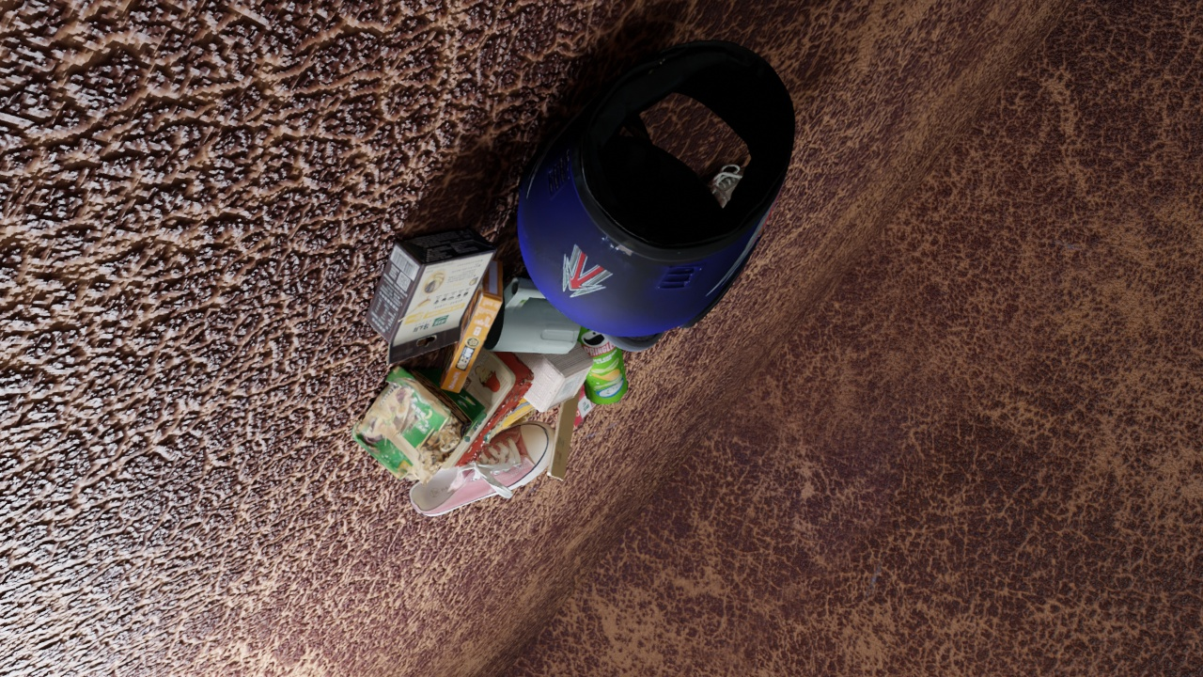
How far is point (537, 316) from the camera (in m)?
0.98
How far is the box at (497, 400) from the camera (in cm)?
115.0
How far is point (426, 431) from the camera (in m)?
1.00
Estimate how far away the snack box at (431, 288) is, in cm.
89.7
